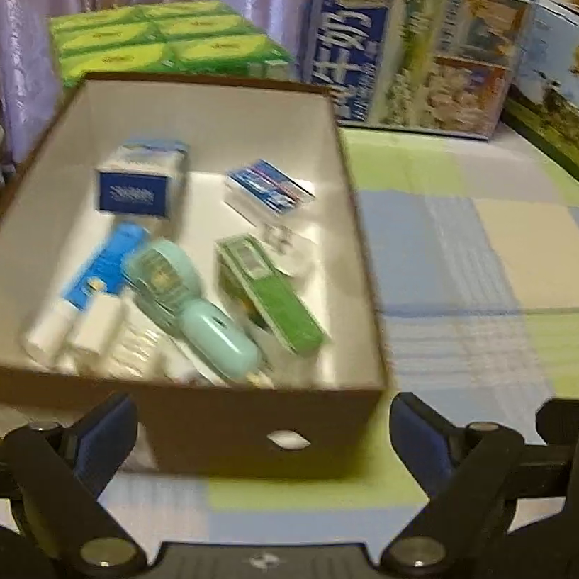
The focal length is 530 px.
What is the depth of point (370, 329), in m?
0.291
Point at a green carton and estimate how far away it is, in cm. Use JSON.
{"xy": [271, 293], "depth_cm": 37.6}
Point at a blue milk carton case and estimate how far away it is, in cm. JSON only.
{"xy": [412, 41], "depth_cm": 57.4}
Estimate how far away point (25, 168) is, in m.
0.367
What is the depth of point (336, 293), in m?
0.406
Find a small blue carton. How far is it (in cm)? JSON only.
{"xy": [139, 183], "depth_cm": 43.2}
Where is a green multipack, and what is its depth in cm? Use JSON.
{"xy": [169, 32], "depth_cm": 60.7}
